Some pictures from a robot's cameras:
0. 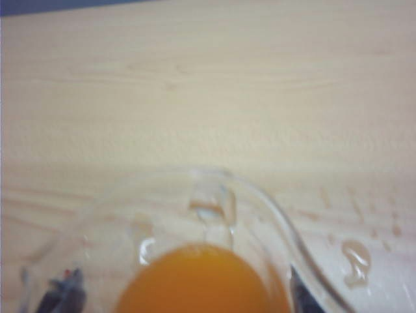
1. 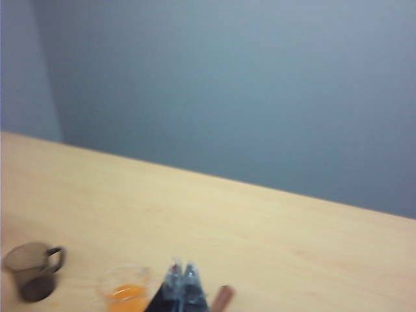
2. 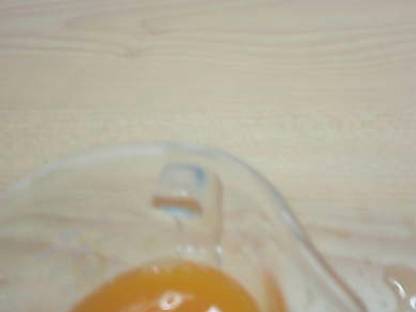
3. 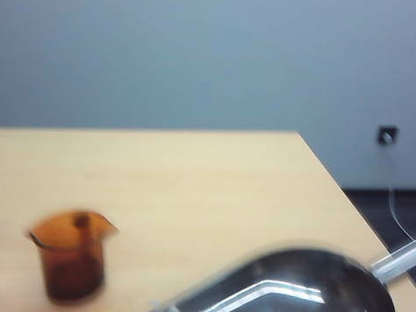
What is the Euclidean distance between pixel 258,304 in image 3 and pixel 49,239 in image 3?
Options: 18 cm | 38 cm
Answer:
18 cm
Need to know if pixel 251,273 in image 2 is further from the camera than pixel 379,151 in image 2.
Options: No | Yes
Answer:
No
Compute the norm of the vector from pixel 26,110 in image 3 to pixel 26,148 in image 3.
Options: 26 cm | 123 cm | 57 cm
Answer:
123 cm
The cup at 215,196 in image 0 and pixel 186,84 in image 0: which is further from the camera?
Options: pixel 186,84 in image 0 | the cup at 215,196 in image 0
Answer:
pixel 186,84 in image 0
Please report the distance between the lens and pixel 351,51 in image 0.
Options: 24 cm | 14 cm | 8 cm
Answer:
24 cm
